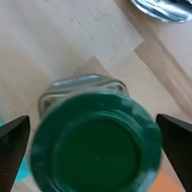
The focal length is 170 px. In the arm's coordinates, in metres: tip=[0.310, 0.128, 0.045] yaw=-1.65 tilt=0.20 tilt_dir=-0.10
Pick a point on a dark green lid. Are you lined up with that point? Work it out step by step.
Dark green lid: at (96, 141)
Spot straight below the gripper: (97, 124)
Error right in the image ~ -0.006 m
Error up in the image ~ 0.011 m (measured in the arm's xy plane; from this camera angle, the point appears below the landing spot)
Image right, in the arm's axes = (cos(yaw), sin(yaw)) = (cos(-1.65), sin(-1.65)) = (-0.079, -0.997)
Image up, in the arm's axes = (-sin(yaw), cos(yaw)) = (0.997, -0.079)
Move = error right * image right + error up * image up = -0.006 * (-0.079, -0.997) + 0.011 * (0.997, -0.079) = (0.011, 0.005) m
Target = tip + move = (0.310, 0.128) + (0.011, 0.005) = (0.321, 0.133) m
Distance to move = sqrt(0.011**2 + 0.005**2) = 0.012 m
Lined up (within 0.02 m)? 0.012 < 0.02, so yes
